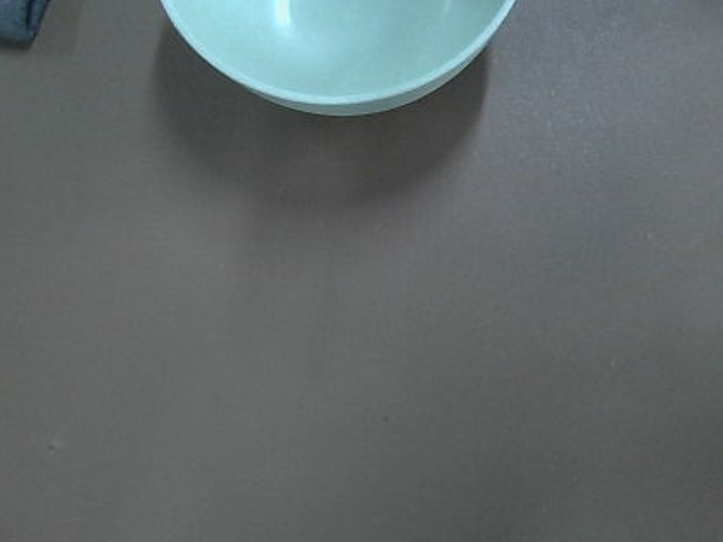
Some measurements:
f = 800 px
(1) Camera distance of pixel (257, 126) in m?
Solution: That's 0.323 m.
(2) the camera and pixel (658, 532) less than 0.2 m apart?
Solution: no
(3) please estimate depth for pixel (585, 308)
[m]
Solution: It's about 0.300 m away.
